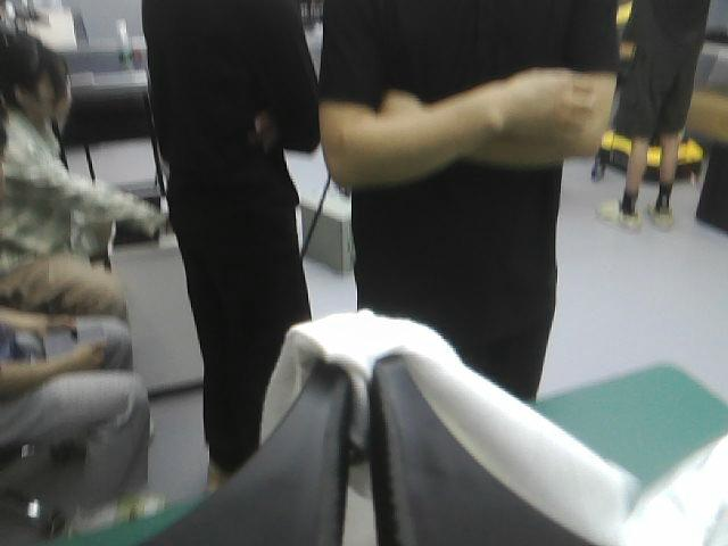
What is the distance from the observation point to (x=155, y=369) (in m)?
2.15

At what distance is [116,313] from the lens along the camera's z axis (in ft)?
6.61

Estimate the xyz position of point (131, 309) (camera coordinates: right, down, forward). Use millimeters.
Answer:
(-821, 235, 2039)

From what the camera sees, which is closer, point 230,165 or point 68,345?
point 230,165

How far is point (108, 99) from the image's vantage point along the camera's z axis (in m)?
2.66

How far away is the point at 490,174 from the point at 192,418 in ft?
5.48

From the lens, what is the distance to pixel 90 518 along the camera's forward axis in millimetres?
1644

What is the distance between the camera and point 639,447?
83.5 cm

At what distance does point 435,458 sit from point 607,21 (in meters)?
0.85

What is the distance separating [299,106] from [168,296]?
1.24m

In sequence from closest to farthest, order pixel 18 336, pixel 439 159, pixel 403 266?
pixel 439 159 → pixel 403 266 → pixel 18 336

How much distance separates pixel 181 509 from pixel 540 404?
56.5 cm

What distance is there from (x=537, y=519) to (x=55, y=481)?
225.1 cm

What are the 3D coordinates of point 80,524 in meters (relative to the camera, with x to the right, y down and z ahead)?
(-0.803, 0.807, 1.635)

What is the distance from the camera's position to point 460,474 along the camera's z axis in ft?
0.24

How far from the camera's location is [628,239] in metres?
3.59

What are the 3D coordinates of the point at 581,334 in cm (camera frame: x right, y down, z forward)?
(105.2, 42.7, 267.8)

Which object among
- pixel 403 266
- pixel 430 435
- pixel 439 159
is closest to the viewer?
pixel 430 435

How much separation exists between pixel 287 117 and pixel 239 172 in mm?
141

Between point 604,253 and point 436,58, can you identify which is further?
point 604,253

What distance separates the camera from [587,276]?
316.6cm

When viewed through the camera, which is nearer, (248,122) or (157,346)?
(248,122)

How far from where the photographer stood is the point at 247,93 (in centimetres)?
103.7
